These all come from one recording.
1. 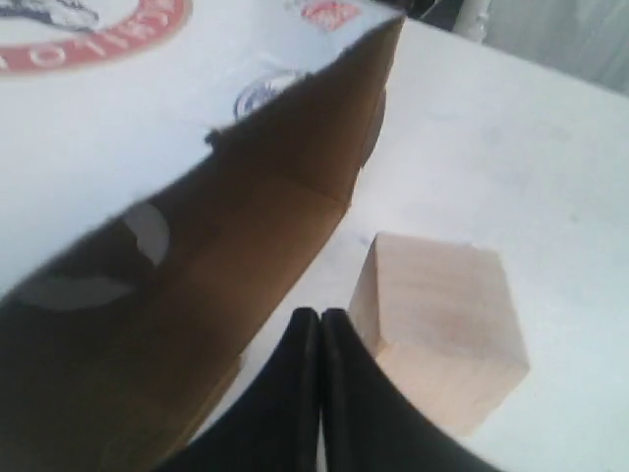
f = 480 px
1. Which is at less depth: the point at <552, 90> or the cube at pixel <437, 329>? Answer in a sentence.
Of the point at <552, 90> and the cube at pixel <437, 329>, the camera is closer to the cube at pixel <437, 329>.
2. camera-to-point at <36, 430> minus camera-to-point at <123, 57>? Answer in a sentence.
Subtracting the depth of the point at <123, 57> from that of the point at <36, 430> gives 3.7 cm.
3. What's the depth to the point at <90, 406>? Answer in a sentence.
Looking through the camera, the point at <90, 406> is about 20.4 cm away.
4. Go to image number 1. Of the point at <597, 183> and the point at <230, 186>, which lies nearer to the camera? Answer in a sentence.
Looking at the point at <597, 183> and the point at <230, 186>, the camera sits closer to the point at <230, 186>.
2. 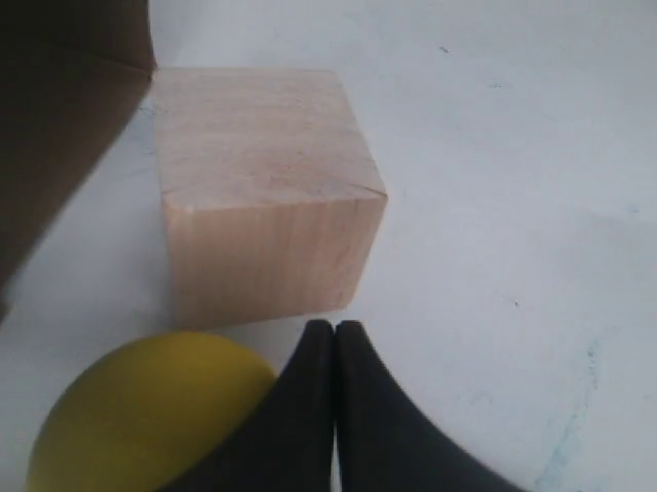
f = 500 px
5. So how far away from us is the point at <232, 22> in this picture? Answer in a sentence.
The estimated depth of the point at <232, 22> from the camera is 30.1 cm.
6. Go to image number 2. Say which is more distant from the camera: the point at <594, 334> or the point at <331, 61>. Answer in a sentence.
Between the point at <331, 61> and the point at <594, 334>, the one that lies farther from the camera is the point at <331, 61>.
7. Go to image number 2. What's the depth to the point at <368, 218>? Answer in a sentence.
Along the camera's viewing axis, the point at <368, 218> is 14.7 cm out.
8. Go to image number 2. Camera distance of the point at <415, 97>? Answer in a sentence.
The range from the camera to the point at <415, 97> is 28.4 cm.
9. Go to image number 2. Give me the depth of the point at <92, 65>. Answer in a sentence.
The point at <92, 65> lies at roughly 24.2 cm from the camera.
